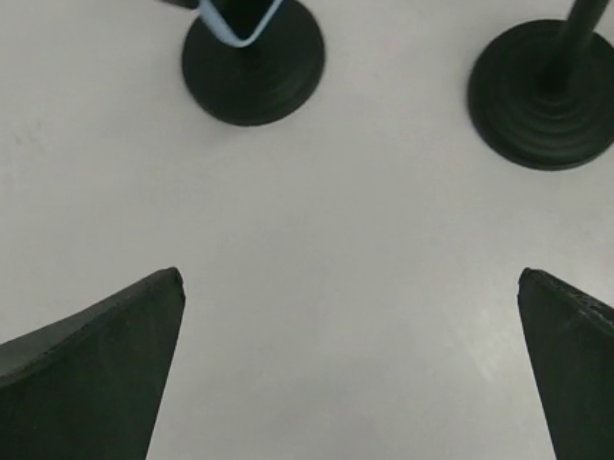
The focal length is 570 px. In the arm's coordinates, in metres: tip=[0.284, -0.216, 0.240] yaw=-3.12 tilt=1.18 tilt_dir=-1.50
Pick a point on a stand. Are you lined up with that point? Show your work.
Stand: pixel (255, 85)
Going straight down, the gripper lands at: (393, 345)
Offset right in the picture ≈ -0.097 m
Offset up in the picture ≈ 0.185 m
Picture right, in the arm's axes = (cos(yaw), sin(yaw)) = (cos(-3.12), sin(-3.12)) = (-1.000, -0.022)
Picture up, in the arm's axes = (-sin(yaw), cos(yaw)) = (0.022, -1.000)
Move = offset right × picture right + offset up × picture up = -0.097 × (-1.000, -0.022) + 0.185 × (0.022, -1.000) = (0.101, -0.183) m
Goal = tip + move = (0.284, -0.216) + (0.101, -0.183) = (0.385, -0.399) m
Length of the move = √(0.101² + (-0.183)²) = 0.209 m
Lined up (within 0.02 m)? 0.209 ≥ 0.02, so no
